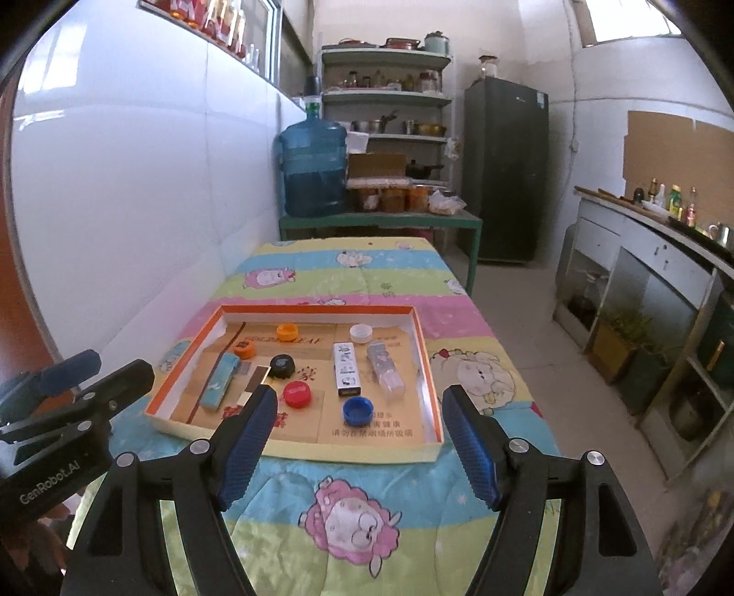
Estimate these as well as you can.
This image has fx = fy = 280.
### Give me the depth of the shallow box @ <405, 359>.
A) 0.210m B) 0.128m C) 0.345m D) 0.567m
C

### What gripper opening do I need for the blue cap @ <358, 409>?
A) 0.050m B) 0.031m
B

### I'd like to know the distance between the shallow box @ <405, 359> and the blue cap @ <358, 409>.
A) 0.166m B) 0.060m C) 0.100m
C

